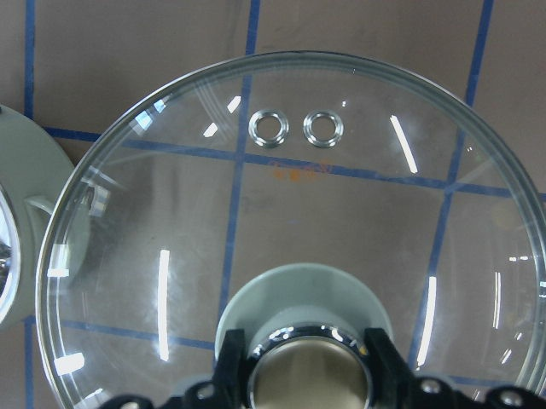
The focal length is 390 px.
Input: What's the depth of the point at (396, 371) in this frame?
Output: Estimated at 0.121 meters.
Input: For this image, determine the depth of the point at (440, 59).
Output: About 0.414 meters from the camera.
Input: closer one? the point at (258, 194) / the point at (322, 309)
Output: The point at (322, 309) sits closer.
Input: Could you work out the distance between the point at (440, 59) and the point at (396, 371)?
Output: I'd say 0.381 meters.
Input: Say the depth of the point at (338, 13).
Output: The camera is 0.410 meters from the point at (338, 13).
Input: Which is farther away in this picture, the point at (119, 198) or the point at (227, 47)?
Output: That would be the point at (227, 47).
